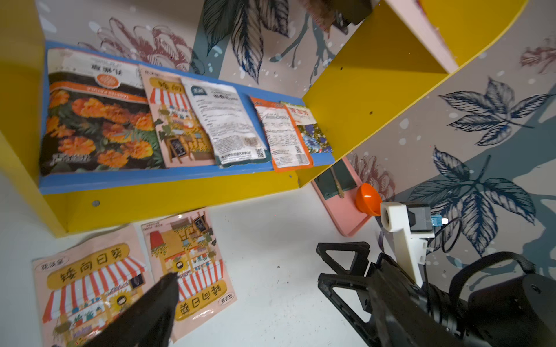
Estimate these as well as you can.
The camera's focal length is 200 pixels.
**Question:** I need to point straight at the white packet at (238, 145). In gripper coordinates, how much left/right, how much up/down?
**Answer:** 5.8 centimeters left, then 2.2 centimeters down.

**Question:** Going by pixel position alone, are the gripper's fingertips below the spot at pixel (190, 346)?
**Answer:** No.

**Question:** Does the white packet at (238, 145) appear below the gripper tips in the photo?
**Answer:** No.

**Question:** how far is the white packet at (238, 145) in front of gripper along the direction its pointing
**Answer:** 23.7 centimeters.

